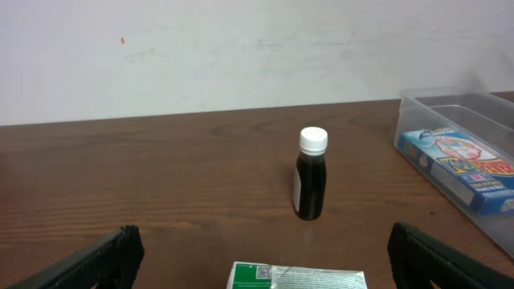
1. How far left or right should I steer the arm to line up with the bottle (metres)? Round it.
Right 0.06 m
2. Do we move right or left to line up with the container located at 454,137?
Right
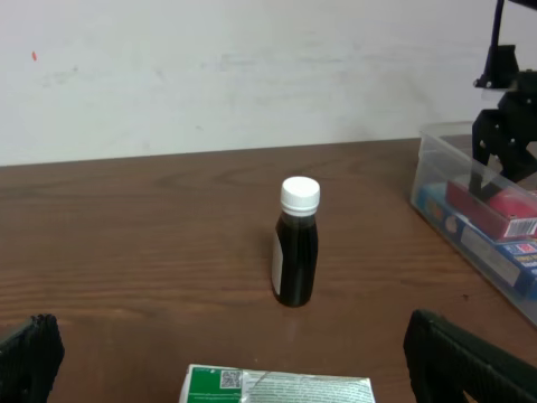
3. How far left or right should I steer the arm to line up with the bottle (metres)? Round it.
Right 0.06 m
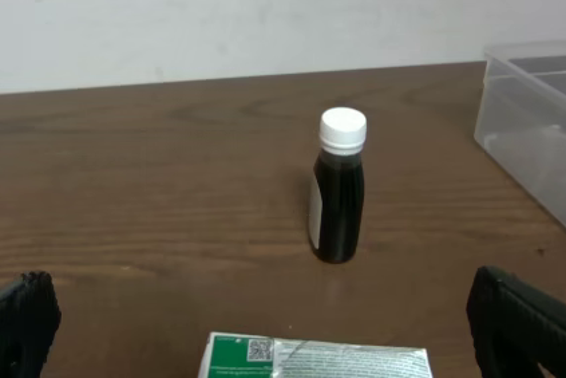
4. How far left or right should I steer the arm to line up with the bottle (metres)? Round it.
Right 0.06 m
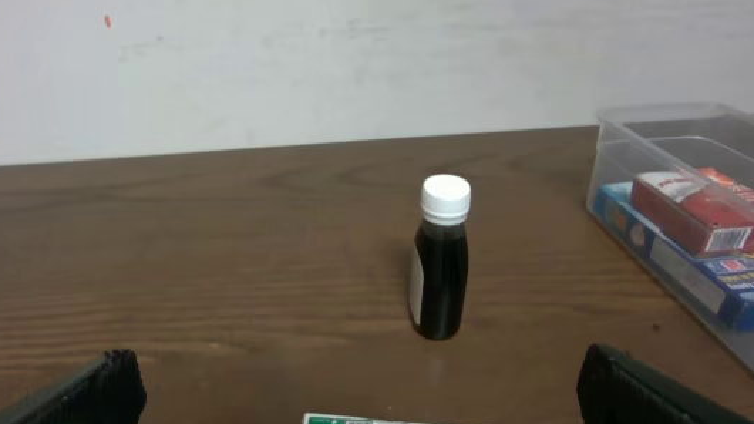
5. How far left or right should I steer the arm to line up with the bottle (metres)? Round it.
Right 0.06 m
